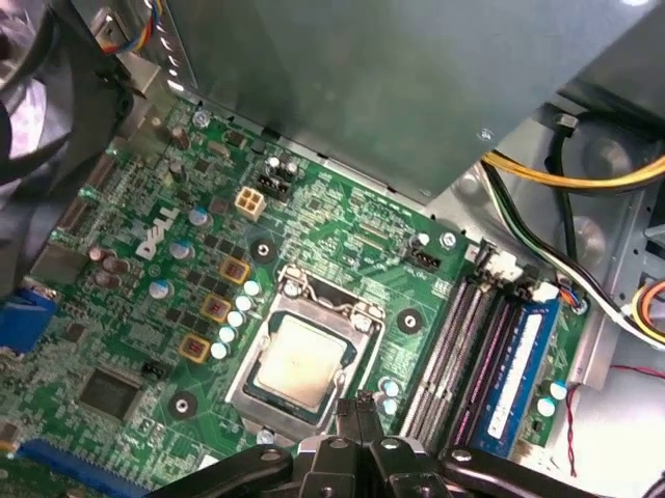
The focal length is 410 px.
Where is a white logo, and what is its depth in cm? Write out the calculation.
Location: (147, 249)
Opposite edges: (142, 257), (169, 210)
Size in pixels = √((169 - 142)² + (257 - 210)²) = 54 px
Actual size ≈ 2.4 cm
Depth = focal length × actual size / size in pixels = 410 × 2.4 / 54 = 18.2 cm
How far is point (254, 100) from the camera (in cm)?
18.9
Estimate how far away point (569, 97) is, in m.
0.234
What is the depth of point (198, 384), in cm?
17.7
